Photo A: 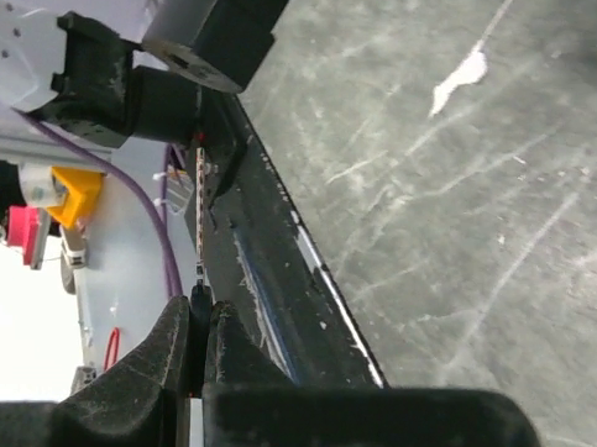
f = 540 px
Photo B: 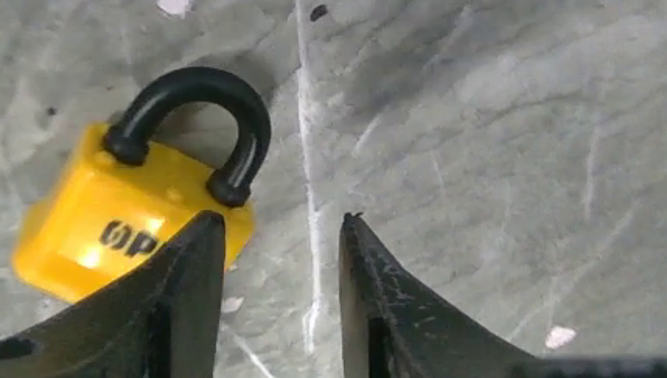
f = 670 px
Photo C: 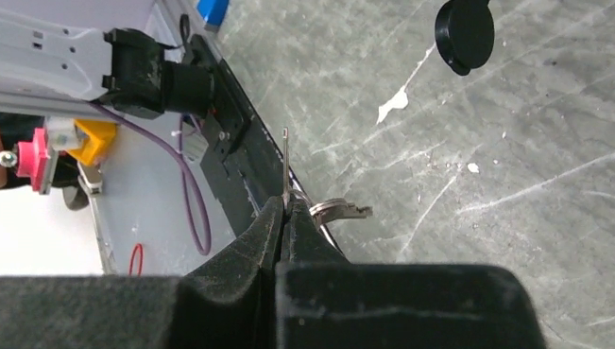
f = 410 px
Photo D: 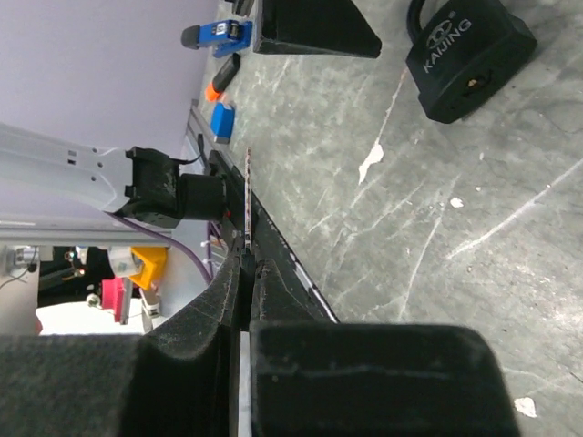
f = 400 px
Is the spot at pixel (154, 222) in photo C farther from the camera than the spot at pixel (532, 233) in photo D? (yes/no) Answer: Yes.
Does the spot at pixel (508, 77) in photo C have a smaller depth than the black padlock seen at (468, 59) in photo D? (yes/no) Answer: No.
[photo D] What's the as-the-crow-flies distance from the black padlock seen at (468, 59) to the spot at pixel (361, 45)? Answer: Roughly 7.7 cm.
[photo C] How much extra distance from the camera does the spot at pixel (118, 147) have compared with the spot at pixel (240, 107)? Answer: Roughly 34.3 cm.
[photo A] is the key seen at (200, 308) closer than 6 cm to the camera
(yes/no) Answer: No.
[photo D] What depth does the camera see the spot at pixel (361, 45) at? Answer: Roughly 25.1 cm.
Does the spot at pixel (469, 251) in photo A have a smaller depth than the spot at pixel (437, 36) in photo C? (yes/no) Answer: No.
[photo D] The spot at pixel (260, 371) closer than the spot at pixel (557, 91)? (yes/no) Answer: Yes.
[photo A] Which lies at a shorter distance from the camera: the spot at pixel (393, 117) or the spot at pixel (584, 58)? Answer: The spot at pixel (584, 58).
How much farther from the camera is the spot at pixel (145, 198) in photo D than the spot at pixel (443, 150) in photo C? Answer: 16.4 cm.
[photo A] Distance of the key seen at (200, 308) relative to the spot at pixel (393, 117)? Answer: Roughly 18.4 cm.
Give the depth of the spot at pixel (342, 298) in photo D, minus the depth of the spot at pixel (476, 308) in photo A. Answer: 9.2 cm.
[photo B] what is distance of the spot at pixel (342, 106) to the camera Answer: Roughly 16.5 cm.
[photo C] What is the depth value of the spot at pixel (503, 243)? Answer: Roughly 25.7 cm.
